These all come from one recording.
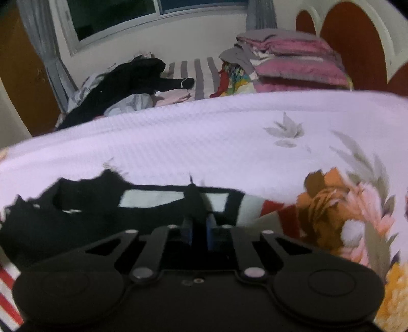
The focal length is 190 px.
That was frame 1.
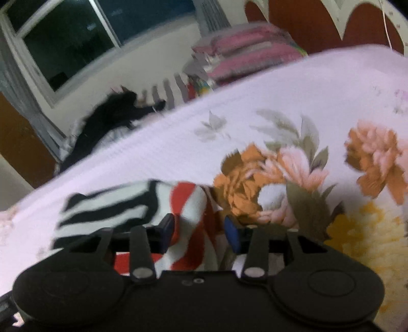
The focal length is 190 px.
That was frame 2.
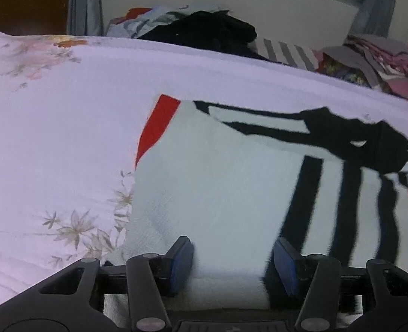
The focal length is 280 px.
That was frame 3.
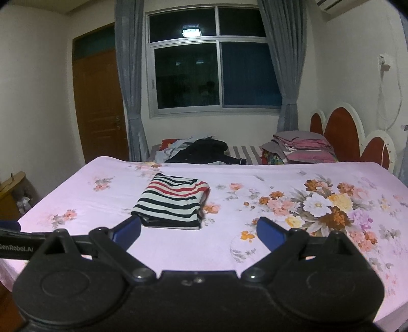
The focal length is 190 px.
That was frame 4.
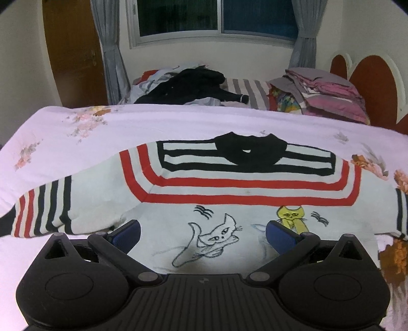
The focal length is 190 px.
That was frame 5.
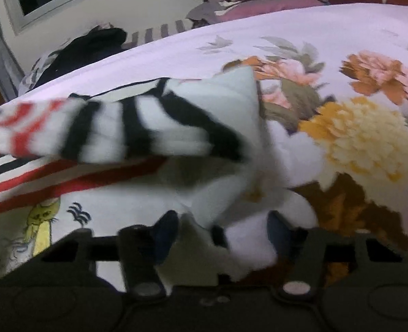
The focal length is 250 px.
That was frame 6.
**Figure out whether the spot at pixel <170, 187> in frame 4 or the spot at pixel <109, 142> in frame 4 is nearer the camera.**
the spot at pixel <170, 187> in frame 4

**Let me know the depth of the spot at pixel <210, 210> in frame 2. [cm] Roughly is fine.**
18 cm

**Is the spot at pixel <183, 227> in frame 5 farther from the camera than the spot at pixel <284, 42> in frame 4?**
no

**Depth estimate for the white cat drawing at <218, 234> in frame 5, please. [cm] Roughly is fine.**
26 cm

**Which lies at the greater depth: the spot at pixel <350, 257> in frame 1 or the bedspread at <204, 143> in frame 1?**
the bedspread at <204, 143> in frame 1

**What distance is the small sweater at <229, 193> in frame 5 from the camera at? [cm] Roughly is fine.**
31 cm

